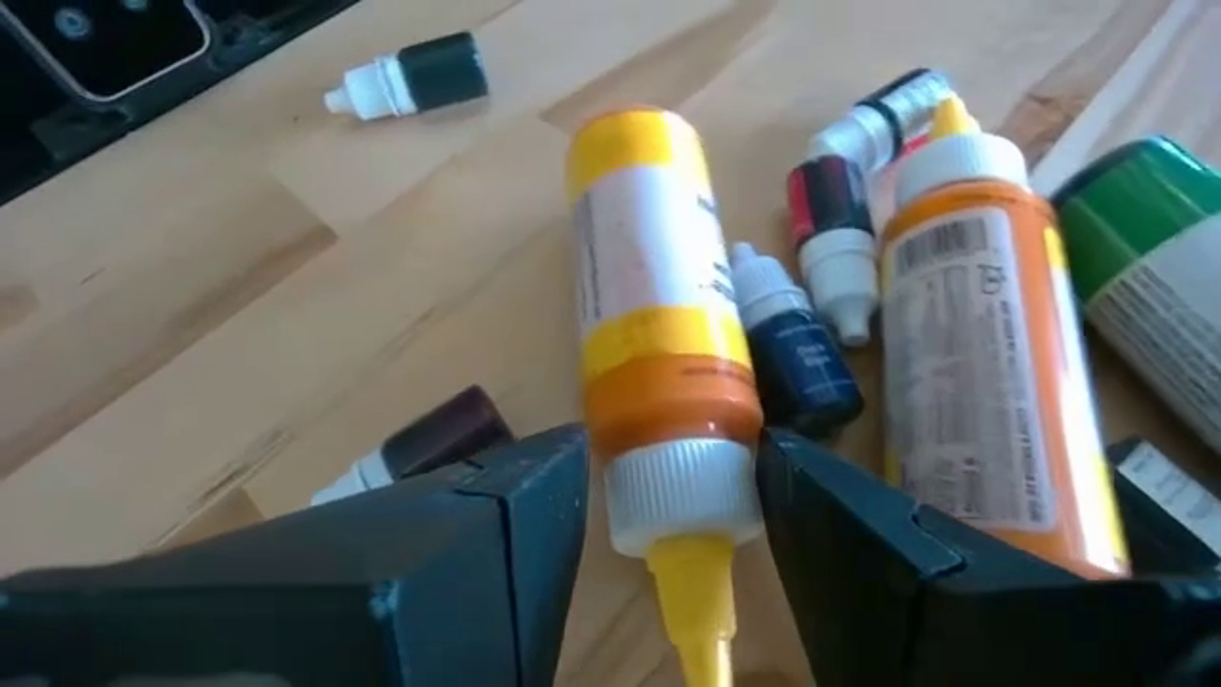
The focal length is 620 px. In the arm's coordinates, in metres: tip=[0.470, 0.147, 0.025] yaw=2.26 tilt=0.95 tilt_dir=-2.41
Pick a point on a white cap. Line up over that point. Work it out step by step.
White cap: at (680, 483)
Where the gripper would land: (680, 450)
Offset right in the image ≈ 0.000 m
Offset up in the image ≈ -0.008 m
Image right, in the arm's axes = (cos(yaw), sin(yaw)) = (cos(2.26), sin(2.26)) = (-0.636, 0.772)
Image up, in the arm's axes = (-sin(yaw), cos(yaw)) = (-0.772, -0.636)
Move = offset right × image right + offset up × image up = 0.000 × (-0.636, 0.772) + (-0.008) × (-0.772, -0.636) = (0.006, 0.005) m
New position = tip + move = (0.470, 0.147) + (0.006, 0.005) = (0.476, 0.152) m
Distance to move = √(0.006² + 0.005²) = 0.008 m
Lined up before the move (within 0.02 m)? 0.008 < 0.02, so yes
